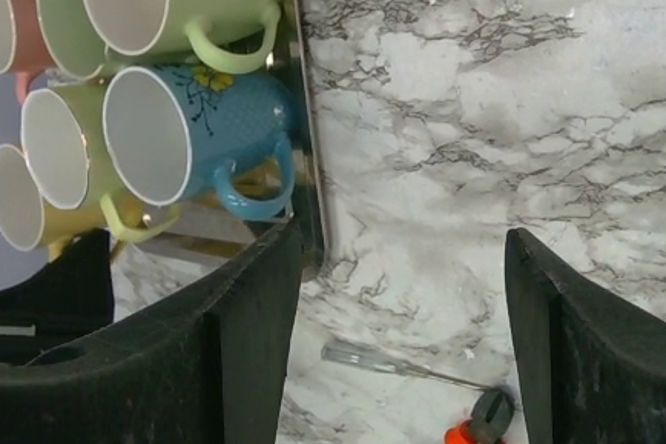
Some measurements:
Q: Should a hand pushing the blue mug toward the gripper rest on its left side, camera's view?
A) yes B) no
A: A
Q: If a crop mistakenly cut the blue mug out of the photo, which half was removed, left or right?
A) right B) left
A: B
Q: If you cut the picture in two and binned the half without the yellow handle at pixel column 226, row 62, which half, left or right, did you bin?
A) left B) right
A: B
Q: If this photo were cropped to just its right half, would most of the tray at pixel column 209, row 234 survive the crop?
A) yes B) no
A: B
Q: Which direction, left or right, would the yellow handle travel in this view if relocated to the gripper's other side?
A) right B) left
A: A
